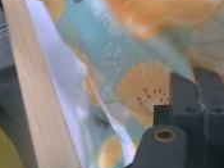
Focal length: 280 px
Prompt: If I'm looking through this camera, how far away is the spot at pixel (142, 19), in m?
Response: 0.125 metres from the camera.

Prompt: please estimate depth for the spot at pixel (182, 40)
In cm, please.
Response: 12.3 centimetres.

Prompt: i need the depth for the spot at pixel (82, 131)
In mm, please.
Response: 215 millimetres.

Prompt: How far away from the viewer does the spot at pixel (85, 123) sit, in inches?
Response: Its depth is about 8.5 inches.

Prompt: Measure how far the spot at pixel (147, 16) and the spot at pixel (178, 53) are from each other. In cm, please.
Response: Straight line: 2.3 centimetres.

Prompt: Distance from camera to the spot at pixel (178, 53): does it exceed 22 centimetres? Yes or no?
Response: no

